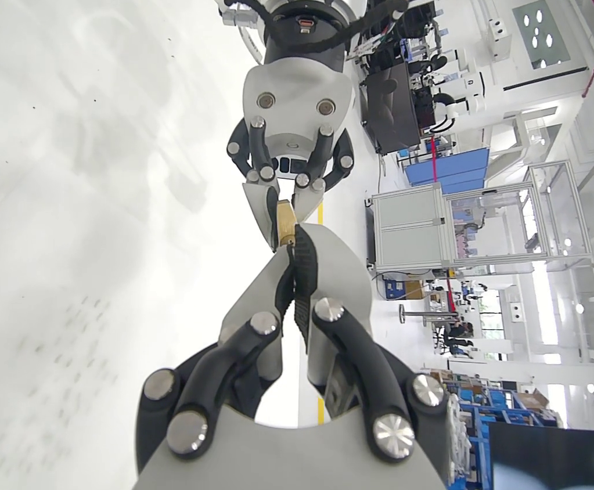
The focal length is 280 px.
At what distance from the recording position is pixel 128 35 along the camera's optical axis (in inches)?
11.80

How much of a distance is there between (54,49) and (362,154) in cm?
371.6

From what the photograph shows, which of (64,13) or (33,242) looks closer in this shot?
(33,242)

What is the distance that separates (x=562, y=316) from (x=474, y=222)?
5002mm

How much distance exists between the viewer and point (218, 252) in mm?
391

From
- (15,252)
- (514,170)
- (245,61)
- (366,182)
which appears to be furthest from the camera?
(514,170)

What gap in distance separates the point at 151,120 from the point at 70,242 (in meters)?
0.177

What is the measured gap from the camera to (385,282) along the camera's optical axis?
147.57 inches

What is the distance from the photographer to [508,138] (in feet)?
26.237

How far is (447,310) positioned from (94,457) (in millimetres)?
5498

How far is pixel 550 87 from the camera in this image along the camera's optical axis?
6449mm

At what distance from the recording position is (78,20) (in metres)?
0.253

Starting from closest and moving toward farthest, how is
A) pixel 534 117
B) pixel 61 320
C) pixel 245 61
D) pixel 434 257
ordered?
pixel 61 320 → pixel 245 61 → pixel 434 257 → pixel 534 117

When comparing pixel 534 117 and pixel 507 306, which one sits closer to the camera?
pixel 507 306

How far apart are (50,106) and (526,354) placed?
793.2 cm

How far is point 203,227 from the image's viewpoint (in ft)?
1.222

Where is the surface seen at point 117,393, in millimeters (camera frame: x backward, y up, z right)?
(-254, -149, -179)

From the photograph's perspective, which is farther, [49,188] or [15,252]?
[49,188]

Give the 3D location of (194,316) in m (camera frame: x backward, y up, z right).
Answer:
(-0.344, -0.091, -0.131)

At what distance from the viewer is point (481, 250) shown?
2918 millimetres

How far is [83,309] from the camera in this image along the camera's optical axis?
0.237m

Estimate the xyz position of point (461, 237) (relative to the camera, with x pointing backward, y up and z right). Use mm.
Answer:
(-2961, 83, 1746)

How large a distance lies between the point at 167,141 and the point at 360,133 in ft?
12.435
